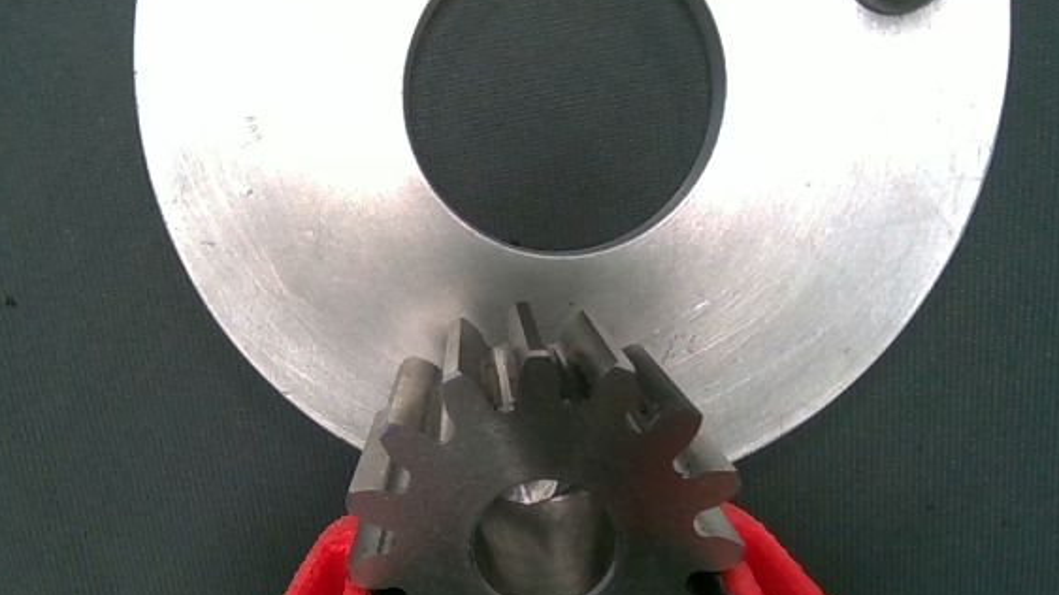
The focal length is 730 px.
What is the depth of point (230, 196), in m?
0.123
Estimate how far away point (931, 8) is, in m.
0.114
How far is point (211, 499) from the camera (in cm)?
14.1
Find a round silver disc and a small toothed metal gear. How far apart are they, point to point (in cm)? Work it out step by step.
Round silver disc: at (813, 226), depth ≈ 12.3 cm
Small toothed metal gear: at (541, 475), depth ≈ 7.3 cm
Offset across the image ≈ 6.1 cm
Depth offset = 12.3 - 7.3 = 5.0 cm
Straight-line distance = sqrt(offset across the image^2 + depth offset^2) = sqrt(6.1^2 + 5.0^2) = 7.9 cm
